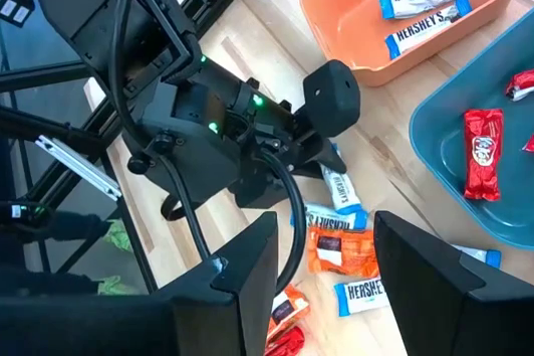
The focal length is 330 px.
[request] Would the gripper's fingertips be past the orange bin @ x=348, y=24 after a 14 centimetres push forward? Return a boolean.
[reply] False
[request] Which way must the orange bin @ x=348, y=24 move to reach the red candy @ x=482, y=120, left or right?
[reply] Right.
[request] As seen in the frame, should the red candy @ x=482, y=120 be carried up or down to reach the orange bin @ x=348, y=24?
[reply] Up.
